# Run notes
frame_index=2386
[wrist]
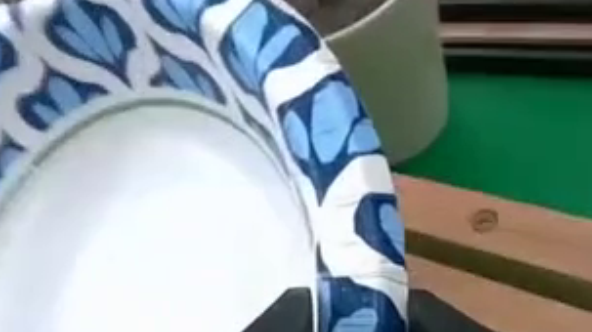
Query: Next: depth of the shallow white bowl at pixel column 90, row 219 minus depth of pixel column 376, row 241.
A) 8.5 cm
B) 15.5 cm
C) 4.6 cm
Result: A) 8.5 cm
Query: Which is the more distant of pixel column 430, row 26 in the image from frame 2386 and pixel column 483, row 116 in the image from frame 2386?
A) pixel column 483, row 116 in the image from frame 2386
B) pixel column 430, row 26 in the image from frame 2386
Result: A) pixel column 483, row 116 in the image from frame 2386
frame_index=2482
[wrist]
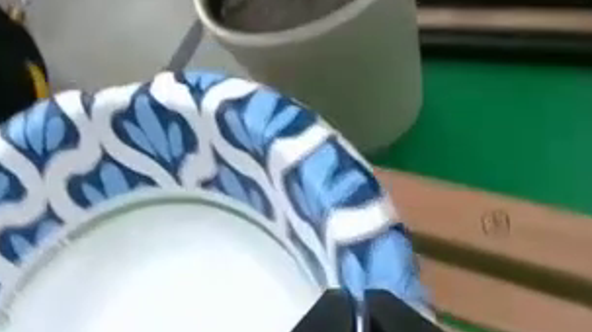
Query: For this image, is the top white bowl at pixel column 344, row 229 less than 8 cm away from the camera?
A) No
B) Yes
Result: A) No
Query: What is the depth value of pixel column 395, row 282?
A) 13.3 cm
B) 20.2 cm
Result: A) 13.3 cm
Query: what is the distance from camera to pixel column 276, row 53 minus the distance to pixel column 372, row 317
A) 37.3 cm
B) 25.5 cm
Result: B) 25.5 cm
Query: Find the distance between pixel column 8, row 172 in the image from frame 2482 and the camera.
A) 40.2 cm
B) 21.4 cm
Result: B) 21.4 cm
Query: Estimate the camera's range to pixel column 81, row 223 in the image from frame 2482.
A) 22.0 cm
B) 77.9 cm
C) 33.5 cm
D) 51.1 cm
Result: A) 22.0 cm
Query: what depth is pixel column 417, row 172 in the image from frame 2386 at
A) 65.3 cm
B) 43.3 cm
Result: B) 43.3 cm
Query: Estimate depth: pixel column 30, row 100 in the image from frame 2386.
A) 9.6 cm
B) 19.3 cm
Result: B) 19.3 cm
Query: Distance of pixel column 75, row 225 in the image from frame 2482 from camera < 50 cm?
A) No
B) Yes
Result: B) Yes
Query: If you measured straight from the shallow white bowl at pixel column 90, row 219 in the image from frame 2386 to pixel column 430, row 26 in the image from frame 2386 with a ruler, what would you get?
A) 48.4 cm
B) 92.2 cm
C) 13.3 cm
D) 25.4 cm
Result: D) 25.4 cm
